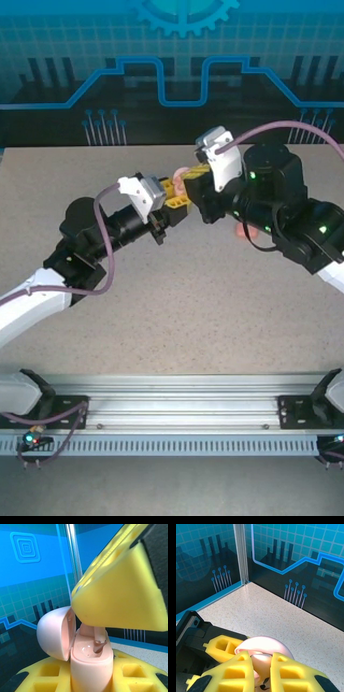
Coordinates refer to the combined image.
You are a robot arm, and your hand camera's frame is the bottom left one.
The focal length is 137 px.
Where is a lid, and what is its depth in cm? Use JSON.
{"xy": [55, 633], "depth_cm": 6.0}
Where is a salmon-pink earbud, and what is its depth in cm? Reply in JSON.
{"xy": [99, 634], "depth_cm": 7.1}
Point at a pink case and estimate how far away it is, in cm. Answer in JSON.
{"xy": [91, 664], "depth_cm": 5.8}
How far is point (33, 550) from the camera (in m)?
0.582
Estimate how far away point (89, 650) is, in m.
0.069
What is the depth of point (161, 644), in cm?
68.8
